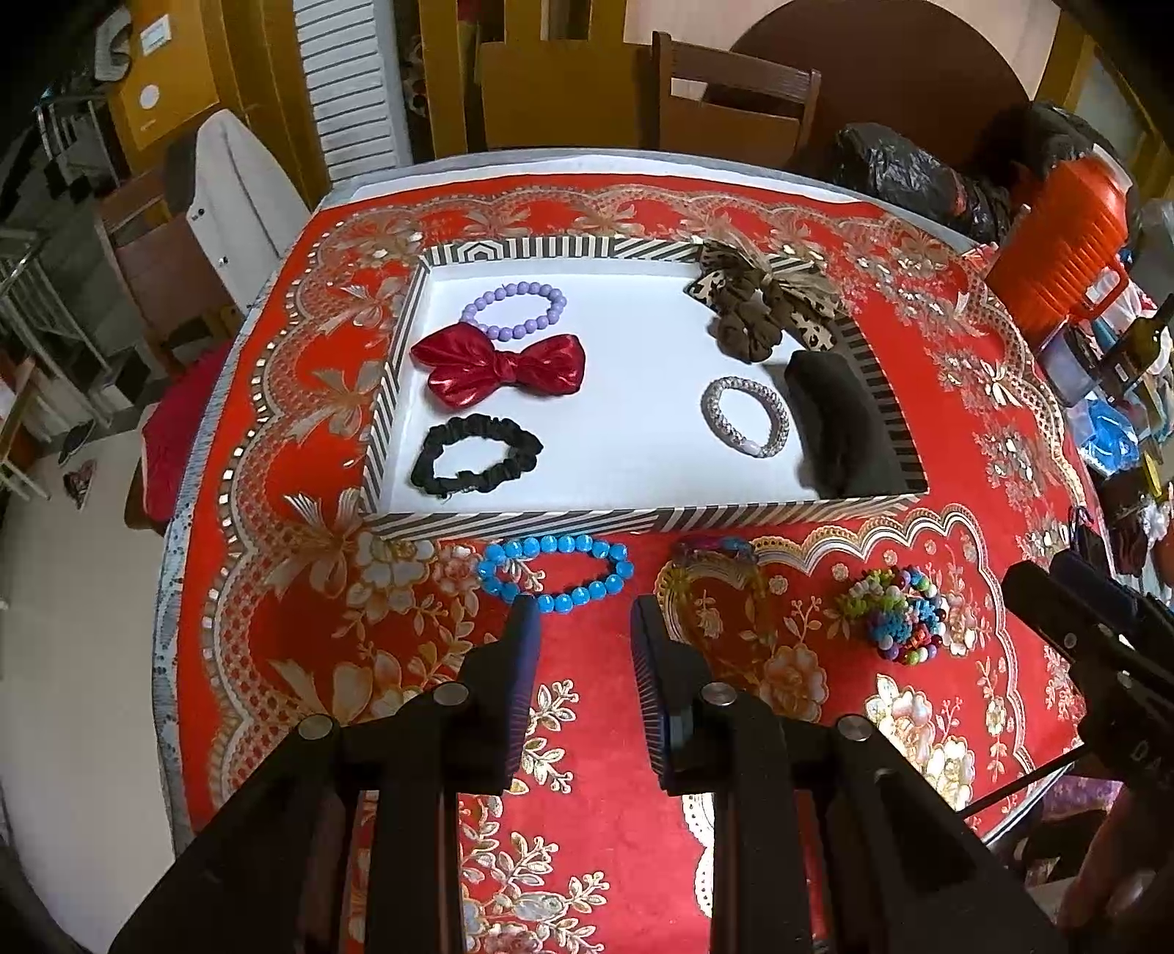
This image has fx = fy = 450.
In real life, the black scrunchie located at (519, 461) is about 7.1 cm long.
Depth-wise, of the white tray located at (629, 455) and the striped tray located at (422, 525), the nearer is the striped tray.
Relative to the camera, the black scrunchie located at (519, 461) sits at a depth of 24.2 cm.
